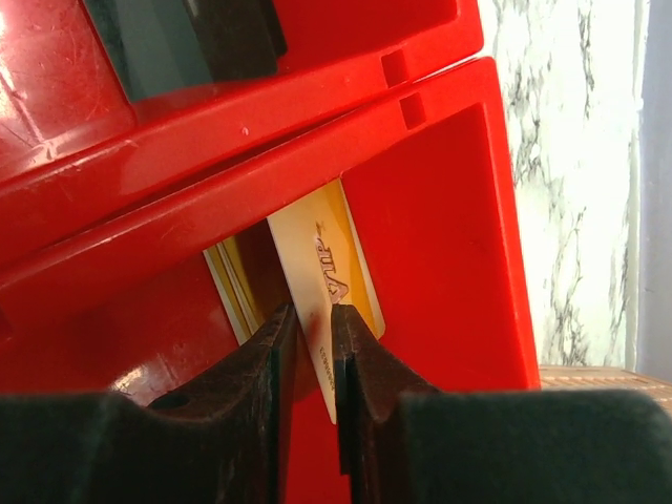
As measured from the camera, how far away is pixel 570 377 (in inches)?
12.46

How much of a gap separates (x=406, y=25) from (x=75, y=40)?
93 mm

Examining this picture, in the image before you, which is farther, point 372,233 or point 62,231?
point 372,233

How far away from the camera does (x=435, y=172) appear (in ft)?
0.446

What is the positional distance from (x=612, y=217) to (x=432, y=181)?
29.7 cm

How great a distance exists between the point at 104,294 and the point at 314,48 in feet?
0.391

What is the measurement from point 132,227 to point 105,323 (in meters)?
0.087

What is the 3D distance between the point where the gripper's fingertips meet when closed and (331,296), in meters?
0.013

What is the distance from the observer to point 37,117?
0.125 m

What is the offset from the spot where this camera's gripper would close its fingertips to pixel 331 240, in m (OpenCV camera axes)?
(0.005, -0.023, 0.012)

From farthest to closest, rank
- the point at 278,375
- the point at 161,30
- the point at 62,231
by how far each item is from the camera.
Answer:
the point at 161,30 → the point at 278,375 → the point at 62,231

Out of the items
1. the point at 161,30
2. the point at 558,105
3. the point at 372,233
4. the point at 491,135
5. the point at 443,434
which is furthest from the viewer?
the point at 558,105

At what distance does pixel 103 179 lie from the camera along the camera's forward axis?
0.222ft

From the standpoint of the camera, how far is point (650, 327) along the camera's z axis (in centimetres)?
43.4

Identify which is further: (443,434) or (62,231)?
(62,231)

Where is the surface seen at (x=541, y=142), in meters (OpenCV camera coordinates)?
(0.129, -0.069, 0.285)

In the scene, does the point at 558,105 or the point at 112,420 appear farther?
the point at 558,105

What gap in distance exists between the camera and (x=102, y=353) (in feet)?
0.468

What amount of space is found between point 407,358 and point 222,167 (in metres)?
0.132

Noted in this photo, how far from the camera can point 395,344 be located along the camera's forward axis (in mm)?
190

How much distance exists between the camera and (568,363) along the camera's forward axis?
352 mm

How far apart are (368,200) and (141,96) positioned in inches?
3.19

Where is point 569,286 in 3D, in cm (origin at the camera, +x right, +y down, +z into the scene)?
(17.2, 2.5, 33.4)

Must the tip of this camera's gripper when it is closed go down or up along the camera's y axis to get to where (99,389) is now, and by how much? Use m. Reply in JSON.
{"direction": "down", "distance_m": 0.024}

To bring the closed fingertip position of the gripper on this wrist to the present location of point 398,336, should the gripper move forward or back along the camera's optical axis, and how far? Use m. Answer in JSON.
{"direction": "forward", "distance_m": 0.037}

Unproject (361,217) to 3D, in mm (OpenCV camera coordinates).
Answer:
(10, -13, 172)

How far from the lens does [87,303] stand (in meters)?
0.068
